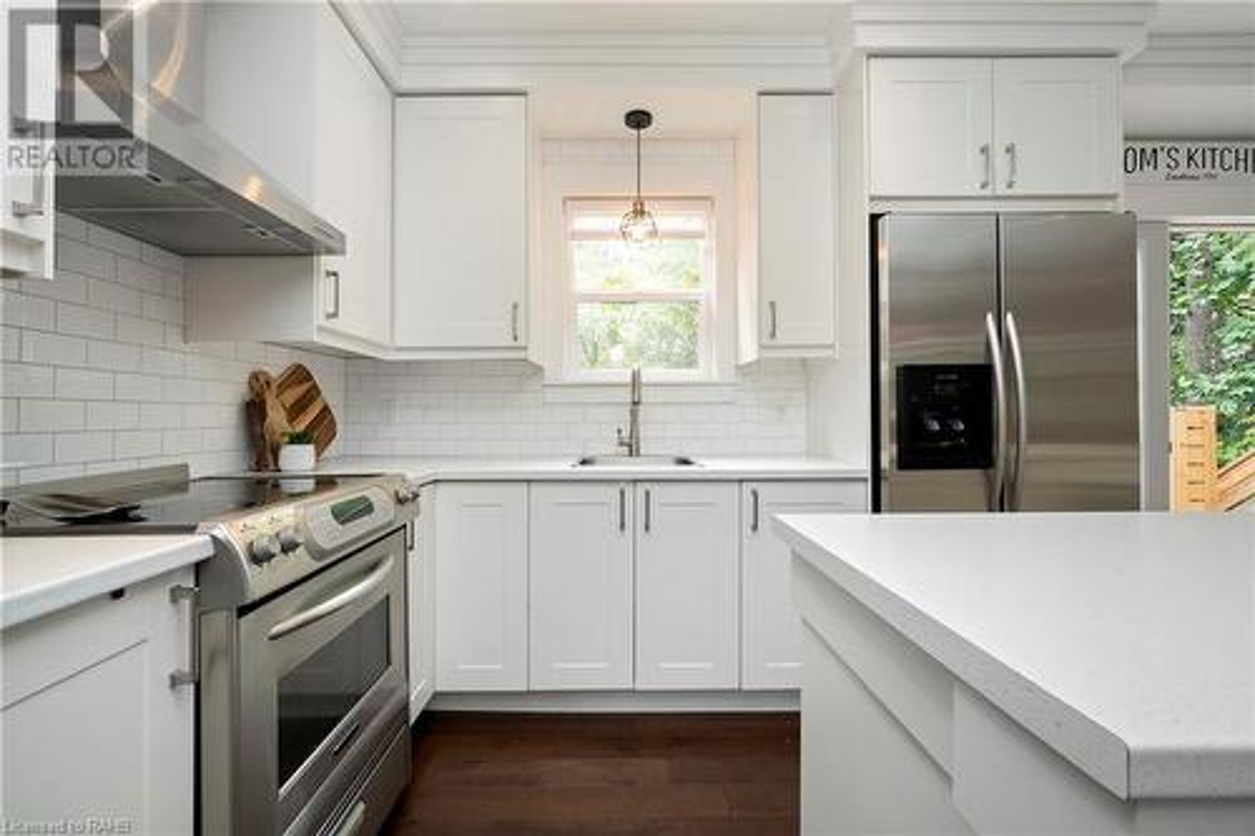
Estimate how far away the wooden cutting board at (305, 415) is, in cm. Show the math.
Edge pixels: (281, 371), (324, 453)
Real size ≈ 36.4 cm
Size in pixels = √((324 − 281)² + (453 − 371)²) = 93 px
Focal length ≈ 680 px
Depth = focal length × real size ÷ size in pixels = 680 × 36.4 ÷ 93 = 266.2 cm
